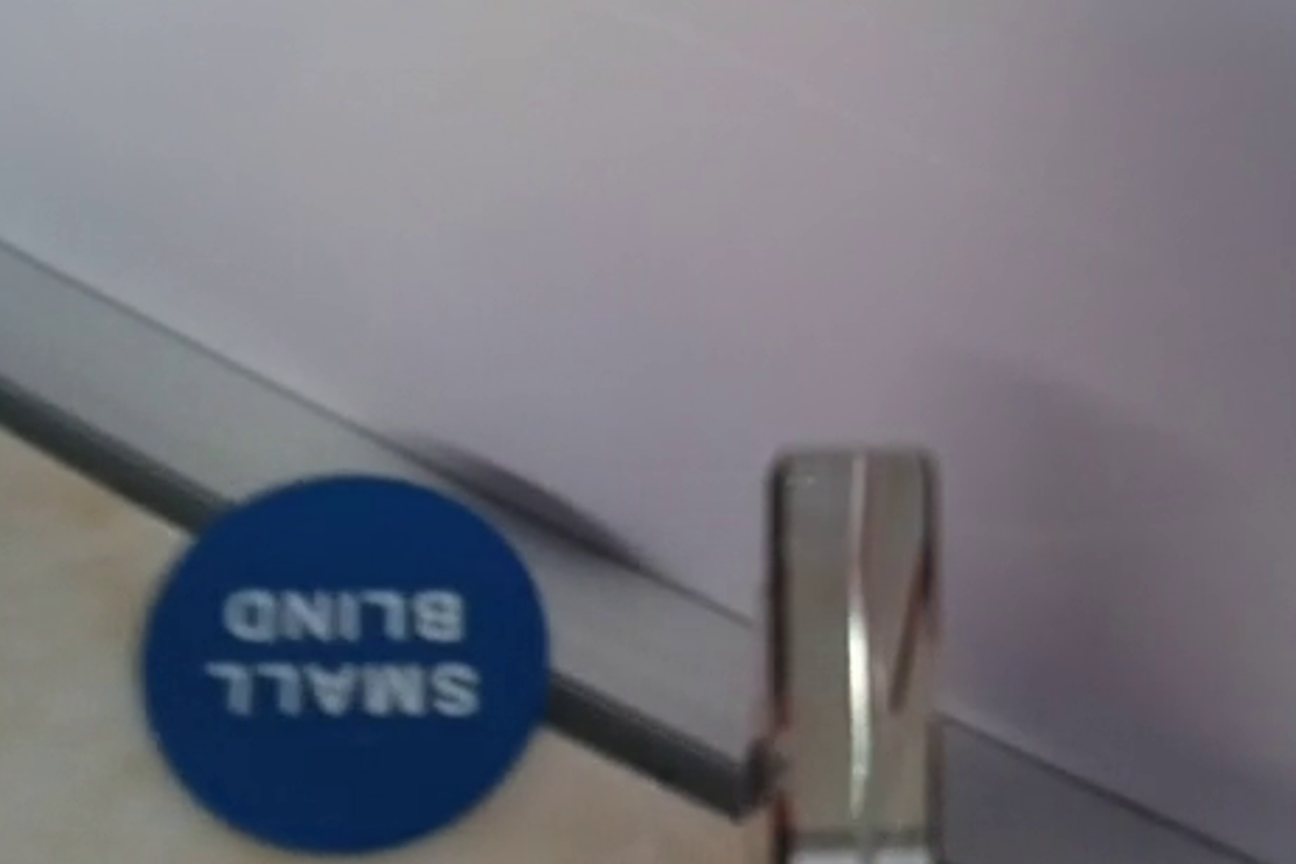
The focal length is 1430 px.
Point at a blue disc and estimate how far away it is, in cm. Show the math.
Location: (346, 640)
Edge pixels: (144, 664), (548, 664)
Size in the image = 548 − 144 = 404 px
Physical size ≈ 4.8 cm
Depth = focal length × physical size ÷ size in the image = 1430 × 4.8 ÷ 404 = 17.0 cm
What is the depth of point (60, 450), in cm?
17.3
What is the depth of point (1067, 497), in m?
0.147
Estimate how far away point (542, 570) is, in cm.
18.1
